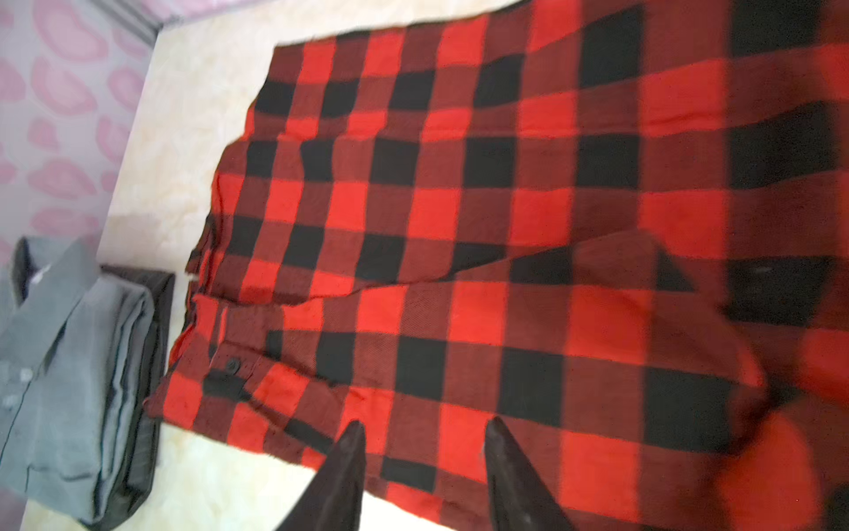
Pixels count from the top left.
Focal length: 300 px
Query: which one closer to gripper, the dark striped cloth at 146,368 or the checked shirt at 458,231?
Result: The checked shirt.
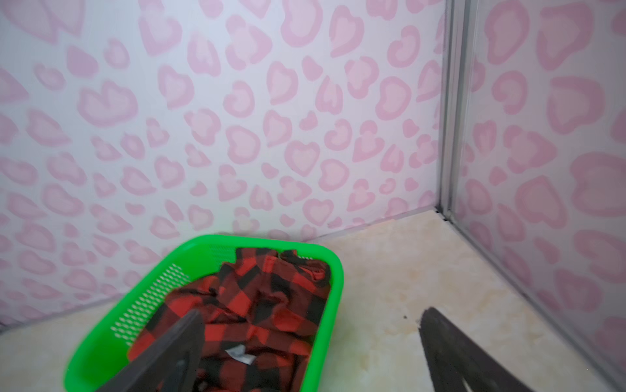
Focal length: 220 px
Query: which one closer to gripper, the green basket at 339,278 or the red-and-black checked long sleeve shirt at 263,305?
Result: The green basket.
